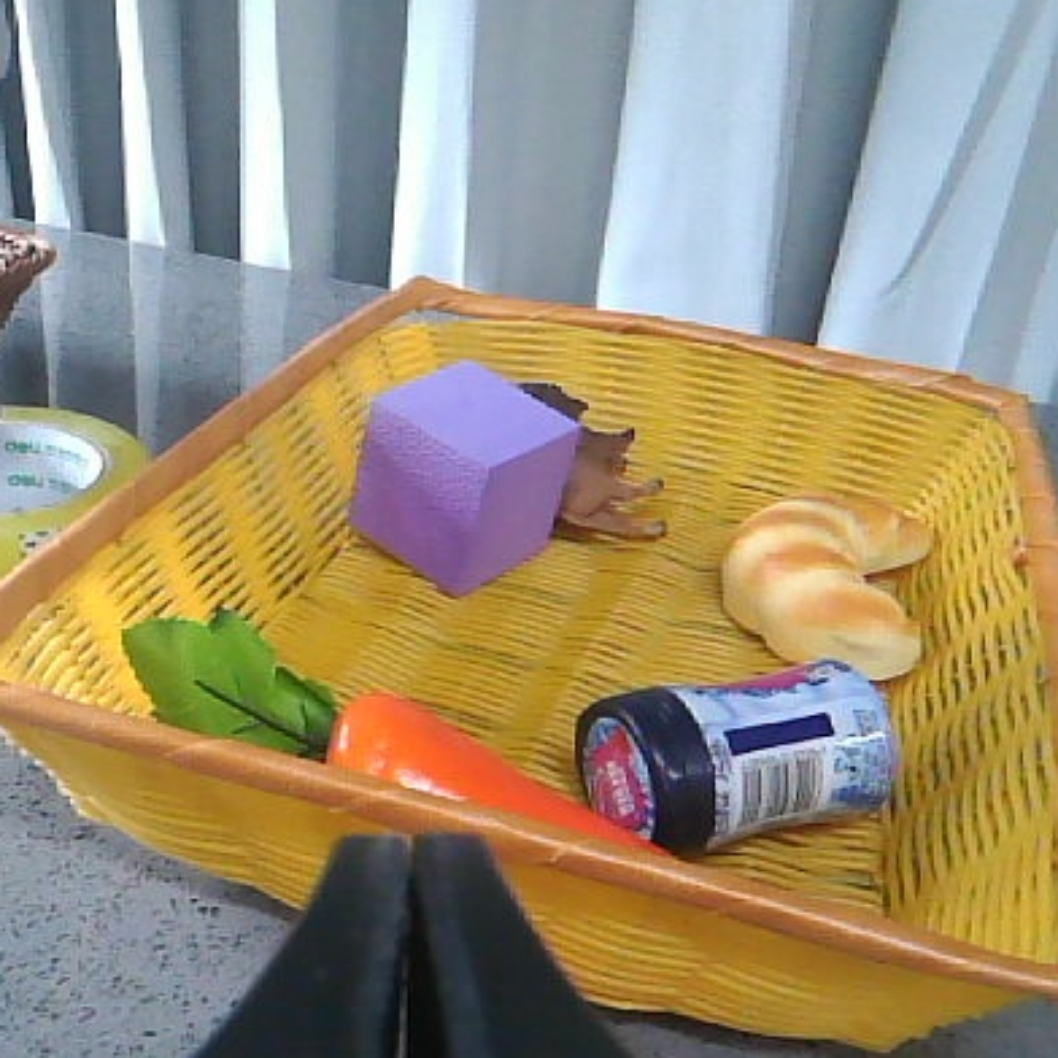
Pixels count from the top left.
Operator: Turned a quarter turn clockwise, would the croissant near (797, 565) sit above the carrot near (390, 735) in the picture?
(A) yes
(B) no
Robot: B
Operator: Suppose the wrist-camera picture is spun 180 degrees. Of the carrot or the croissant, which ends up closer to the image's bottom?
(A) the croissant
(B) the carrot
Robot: A
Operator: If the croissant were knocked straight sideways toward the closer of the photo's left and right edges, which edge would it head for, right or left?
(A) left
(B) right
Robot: B
